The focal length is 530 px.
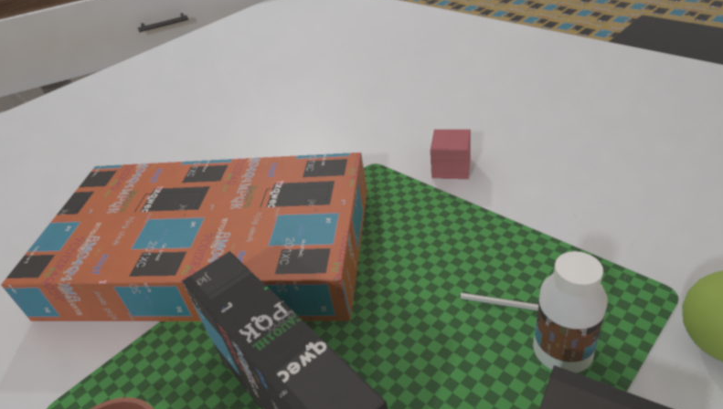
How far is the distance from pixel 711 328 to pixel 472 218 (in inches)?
9.01

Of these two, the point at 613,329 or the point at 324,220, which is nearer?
the point at 613,329

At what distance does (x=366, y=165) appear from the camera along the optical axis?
64.0cm

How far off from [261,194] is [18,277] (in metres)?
0.232

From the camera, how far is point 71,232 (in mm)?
523

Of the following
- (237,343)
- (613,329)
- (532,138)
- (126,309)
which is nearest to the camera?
(237,343)

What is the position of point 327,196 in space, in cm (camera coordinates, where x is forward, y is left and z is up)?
(51.5, 3.3, 0.8)

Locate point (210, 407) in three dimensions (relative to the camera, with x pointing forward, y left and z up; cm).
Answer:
(41.8, 11.9, -16.0)

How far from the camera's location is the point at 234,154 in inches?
27.48

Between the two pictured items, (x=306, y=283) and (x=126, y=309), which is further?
(x=126, y=309)

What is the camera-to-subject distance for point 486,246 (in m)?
0.514

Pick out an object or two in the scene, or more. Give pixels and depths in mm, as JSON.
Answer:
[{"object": "box", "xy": [188, 225], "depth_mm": 508}, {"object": "bottle", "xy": [570, 313], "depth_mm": 363}, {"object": "cube", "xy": [451, 153], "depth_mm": 578}]

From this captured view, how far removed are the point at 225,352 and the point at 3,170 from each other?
1.805ft

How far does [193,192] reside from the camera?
0.549 m

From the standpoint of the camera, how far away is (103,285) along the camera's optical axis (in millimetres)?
464

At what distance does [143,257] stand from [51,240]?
0.112 metres

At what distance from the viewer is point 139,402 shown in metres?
0.332

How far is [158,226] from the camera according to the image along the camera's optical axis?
51.2cm
